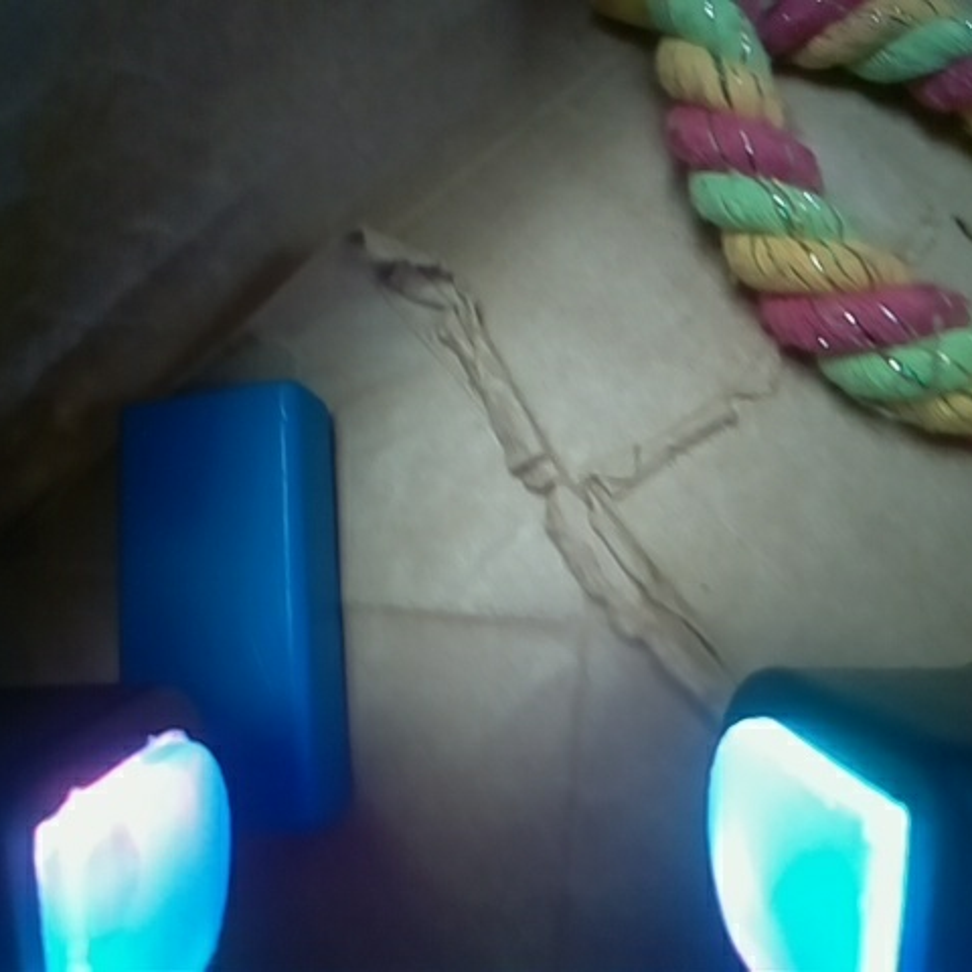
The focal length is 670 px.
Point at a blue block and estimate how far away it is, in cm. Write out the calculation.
Pixel: (229, 561)
Endpoints: (219, 392), (241, 823)
Apparent size = √((241 − 219)² + (823 − 392)²) = 432 px
True size ≈ 6.2 cm
Depth = focal length × true size ÷ apparent size = 670 × 6.2 ÷ 432 = 9.6 cm
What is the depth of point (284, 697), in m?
0.091
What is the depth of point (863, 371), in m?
0.091
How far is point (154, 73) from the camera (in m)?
0.100
